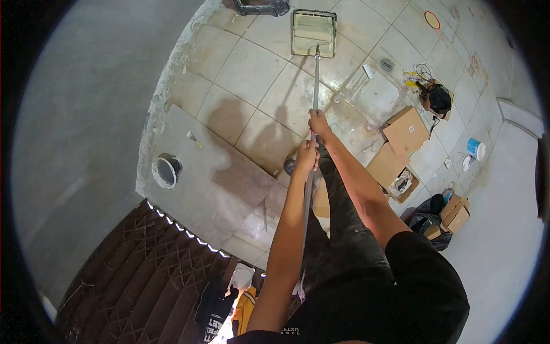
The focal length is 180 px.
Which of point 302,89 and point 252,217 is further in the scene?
point 252,217

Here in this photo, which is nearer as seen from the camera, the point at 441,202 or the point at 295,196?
the point at 295,196

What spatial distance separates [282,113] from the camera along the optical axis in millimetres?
1143

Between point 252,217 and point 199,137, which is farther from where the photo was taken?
point 252,217

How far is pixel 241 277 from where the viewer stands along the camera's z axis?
5.203 ft

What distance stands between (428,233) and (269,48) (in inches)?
75.47

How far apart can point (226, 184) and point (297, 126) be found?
2.460 ft

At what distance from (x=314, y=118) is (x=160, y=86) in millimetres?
1385

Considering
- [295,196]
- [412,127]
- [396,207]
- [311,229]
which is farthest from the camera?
[396,207]

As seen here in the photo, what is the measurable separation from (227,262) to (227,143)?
128.7cm

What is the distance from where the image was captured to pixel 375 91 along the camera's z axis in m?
0.95

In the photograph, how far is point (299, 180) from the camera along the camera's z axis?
0.44m

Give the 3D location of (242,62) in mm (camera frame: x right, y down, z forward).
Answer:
(-254, -777, 986)

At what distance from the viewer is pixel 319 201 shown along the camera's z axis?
1407mm

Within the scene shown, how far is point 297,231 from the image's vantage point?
382 mm

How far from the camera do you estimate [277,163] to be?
1.30 meters

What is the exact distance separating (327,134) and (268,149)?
2.672 ft

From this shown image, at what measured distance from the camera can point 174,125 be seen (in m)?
1.23

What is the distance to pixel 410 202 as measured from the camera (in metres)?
1.25

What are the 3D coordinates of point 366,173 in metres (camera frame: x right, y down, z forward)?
(0.206, -0.010, 0.382)

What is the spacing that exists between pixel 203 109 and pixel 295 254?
1.22m

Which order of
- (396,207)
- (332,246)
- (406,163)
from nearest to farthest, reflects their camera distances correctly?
(332,246), (406,163), (396,207)

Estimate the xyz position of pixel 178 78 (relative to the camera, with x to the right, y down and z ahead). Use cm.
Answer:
(-80.2, -78.5, 106.2)
